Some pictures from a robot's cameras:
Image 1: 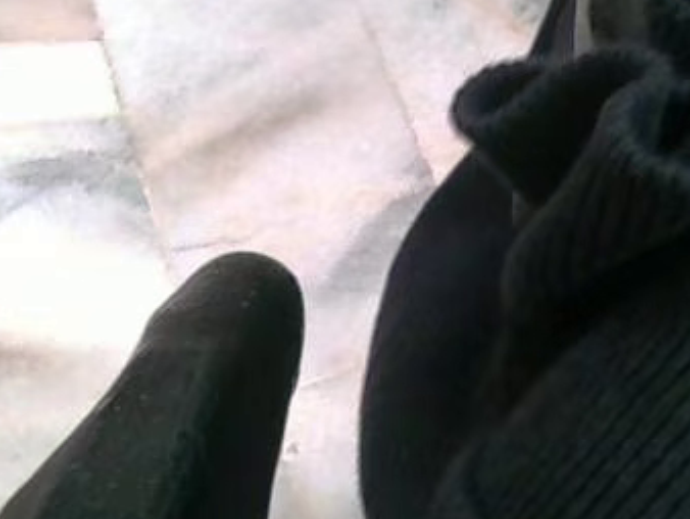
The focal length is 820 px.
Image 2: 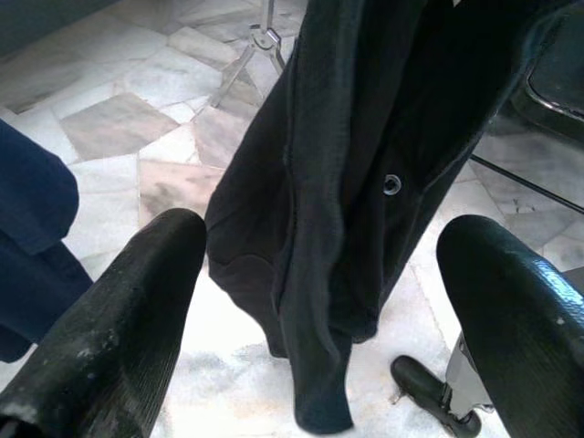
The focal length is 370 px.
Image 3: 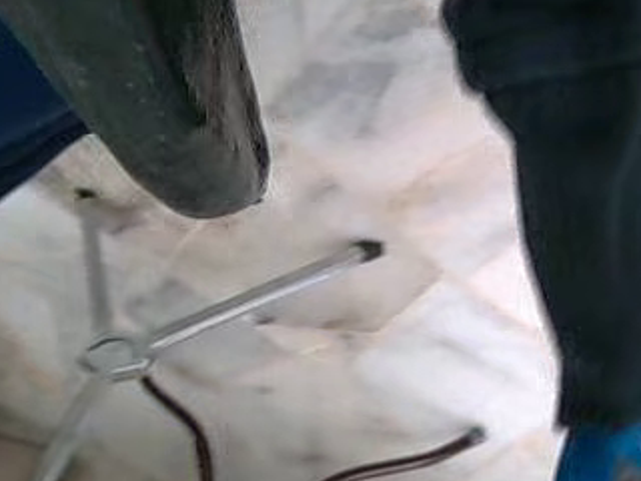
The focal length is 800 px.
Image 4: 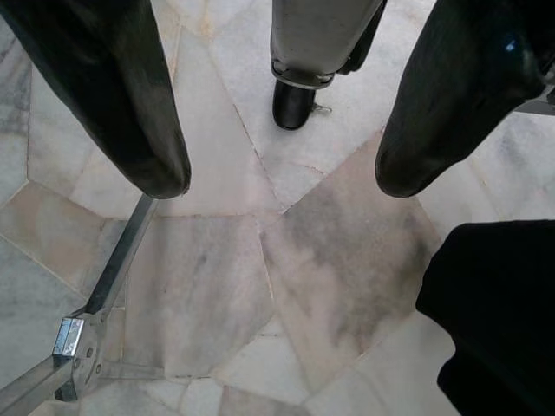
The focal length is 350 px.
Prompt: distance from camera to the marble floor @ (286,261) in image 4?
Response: 63.6 cm

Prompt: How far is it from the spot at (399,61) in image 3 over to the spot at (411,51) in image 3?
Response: 2.0 cm

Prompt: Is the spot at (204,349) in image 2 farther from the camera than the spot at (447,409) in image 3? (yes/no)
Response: no

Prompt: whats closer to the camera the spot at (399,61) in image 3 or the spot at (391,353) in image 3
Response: the spot at (399,61) in image 3

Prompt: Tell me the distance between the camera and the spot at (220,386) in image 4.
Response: 64.4 cm

